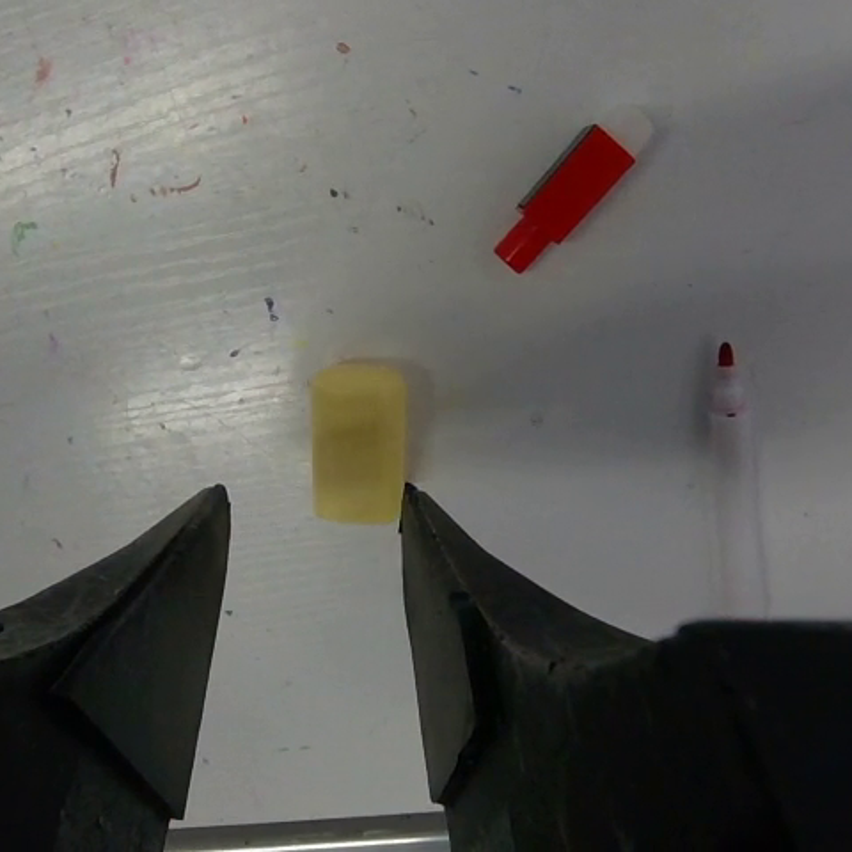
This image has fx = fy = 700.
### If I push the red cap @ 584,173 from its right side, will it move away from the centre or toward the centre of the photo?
Toward the centre

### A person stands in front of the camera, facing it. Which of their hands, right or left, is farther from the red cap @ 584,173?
Right

